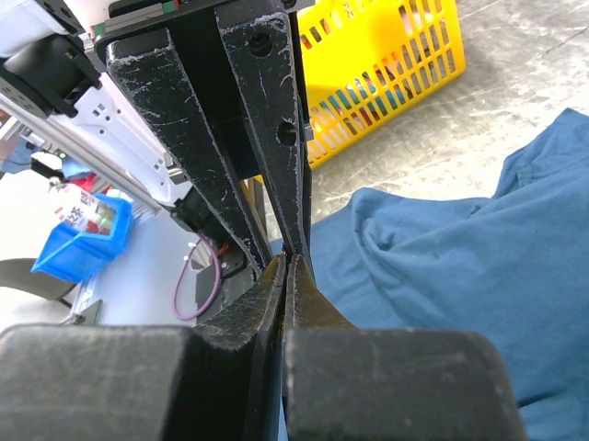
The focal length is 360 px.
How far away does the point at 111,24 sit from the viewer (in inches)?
4.45

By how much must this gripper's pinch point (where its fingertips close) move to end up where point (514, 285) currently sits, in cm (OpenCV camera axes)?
(16.6, 3.2, 12.1)

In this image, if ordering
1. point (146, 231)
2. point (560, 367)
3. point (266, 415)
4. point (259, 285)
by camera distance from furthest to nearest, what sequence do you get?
point (146, 231)
point (560, 367)
point (259, 285)
point (266, 415)

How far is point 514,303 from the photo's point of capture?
0.883 ft

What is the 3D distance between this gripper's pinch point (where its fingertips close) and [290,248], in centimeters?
0.6

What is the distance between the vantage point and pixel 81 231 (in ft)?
2.94

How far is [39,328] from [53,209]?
98.4 centimetres

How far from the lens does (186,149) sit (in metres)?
0.13

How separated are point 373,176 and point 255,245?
1.404 feet

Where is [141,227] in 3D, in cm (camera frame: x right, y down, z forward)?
(-41.8, 2.3, 94.0)

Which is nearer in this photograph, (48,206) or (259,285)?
(259,285)

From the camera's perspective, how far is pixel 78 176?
135.4 cm

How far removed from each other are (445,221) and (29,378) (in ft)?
1.45

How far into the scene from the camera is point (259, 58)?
0.12m

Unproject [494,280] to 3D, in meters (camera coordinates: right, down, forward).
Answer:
(0.149, 0.048, 0.278)

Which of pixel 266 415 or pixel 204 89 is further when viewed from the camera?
pixel 204 89

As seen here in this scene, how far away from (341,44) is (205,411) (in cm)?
52.1

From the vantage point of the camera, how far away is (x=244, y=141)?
0.553ft

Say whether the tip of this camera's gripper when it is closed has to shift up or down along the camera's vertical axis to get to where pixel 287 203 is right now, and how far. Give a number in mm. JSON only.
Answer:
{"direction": "up", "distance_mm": 25}

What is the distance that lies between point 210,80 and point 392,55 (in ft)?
1.50

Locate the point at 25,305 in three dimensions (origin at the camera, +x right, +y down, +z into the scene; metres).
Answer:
(-1.727, 0.544, 2.237)

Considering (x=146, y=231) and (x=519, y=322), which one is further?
(x=146, y=231)

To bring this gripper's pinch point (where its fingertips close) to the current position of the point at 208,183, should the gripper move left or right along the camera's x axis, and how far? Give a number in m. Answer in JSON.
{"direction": "left", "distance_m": 0.030}

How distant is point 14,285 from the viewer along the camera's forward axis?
189.2cm

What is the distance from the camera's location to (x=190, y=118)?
0.12 m

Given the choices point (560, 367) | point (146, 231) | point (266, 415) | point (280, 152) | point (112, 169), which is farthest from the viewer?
point (146, 231)

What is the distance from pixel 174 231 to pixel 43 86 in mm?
467
